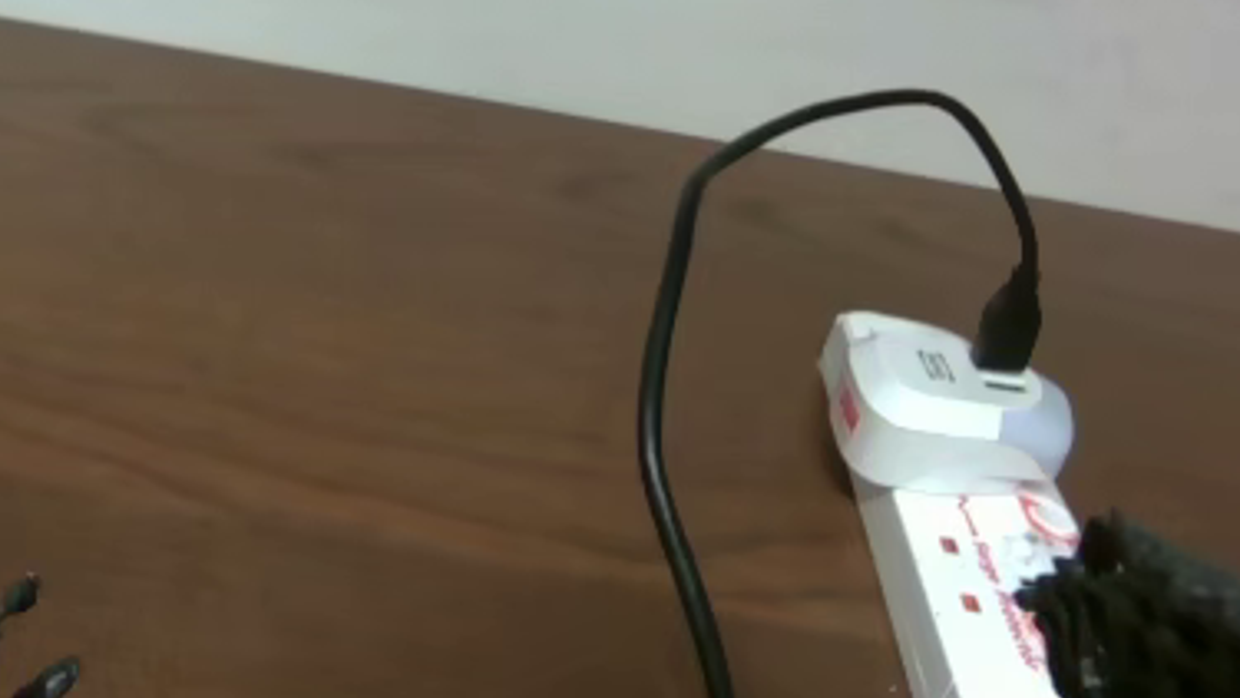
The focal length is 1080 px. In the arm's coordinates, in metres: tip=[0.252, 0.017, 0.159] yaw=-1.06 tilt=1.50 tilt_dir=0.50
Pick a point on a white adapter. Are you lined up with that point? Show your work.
White adapter: pixel (953, 435)
Going straight down, the gripper lands: below the image
Error right in the image ≈ 0.156 m
Error up in the image ≈ 0.199 m
Image right, in the arm's axes = (cos(yaw), sin(yaw)) = (cos(-1.06), sin(-1.06)) = (0.489, -0.872)
Image up, in the arm's axes = (-sin(yaw), cos(yaw)) = (0.872, 0.489)
Move = error right × image right + error up × image up = 0.156 × (0.489, -0.872) + 0.199 × (0.872, 0.489) = (0.250, -0.039) m
New position = tip + move = (0.252, 0.017) + (0.250, -0.039) = (0.502, -0.022) m
Length of the move = √(0.250² + (-0.039)²) = 0.253 m
Lined up (within 0.02 m)? 0.253 ≥ 0.02, so no
